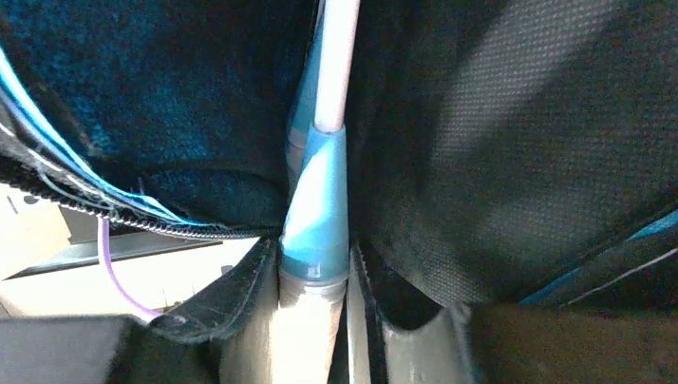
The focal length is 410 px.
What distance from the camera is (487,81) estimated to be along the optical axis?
0.100 metres

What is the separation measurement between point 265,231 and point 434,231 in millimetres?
54

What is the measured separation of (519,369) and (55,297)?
4.660 metres

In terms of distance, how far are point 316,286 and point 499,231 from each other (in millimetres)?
52

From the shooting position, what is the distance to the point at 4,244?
600mm

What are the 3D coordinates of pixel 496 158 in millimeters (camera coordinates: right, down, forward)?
(39, -8, 104)

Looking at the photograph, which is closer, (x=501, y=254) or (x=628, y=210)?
(x=628, y=210)

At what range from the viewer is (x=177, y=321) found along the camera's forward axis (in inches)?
2.74

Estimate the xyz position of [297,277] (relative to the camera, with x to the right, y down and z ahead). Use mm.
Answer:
(-12, 25, 117)

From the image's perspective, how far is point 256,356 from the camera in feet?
0.288

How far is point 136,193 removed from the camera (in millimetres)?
77

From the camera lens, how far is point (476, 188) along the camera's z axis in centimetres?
11.2

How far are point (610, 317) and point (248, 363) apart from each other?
0.205ft

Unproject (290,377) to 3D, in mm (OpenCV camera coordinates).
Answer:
(-16, 61, 133)

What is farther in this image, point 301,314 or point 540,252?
point 301,314

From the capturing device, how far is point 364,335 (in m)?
0.082

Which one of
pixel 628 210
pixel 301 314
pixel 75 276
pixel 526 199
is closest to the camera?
pixel 628 210

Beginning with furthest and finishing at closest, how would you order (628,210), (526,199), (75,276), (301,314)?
(75,276) > (301,314) > (526,199) > (628,210)

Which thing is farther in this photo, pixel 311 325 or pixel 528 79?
pixel 311 325

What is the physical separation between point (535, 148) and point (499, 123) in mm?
11

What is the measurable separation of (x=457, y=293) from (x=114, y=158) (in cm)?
10.2

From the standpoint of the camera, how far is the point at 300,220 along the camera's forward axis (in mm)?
114

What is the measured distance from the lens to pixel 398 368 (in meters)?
0.053
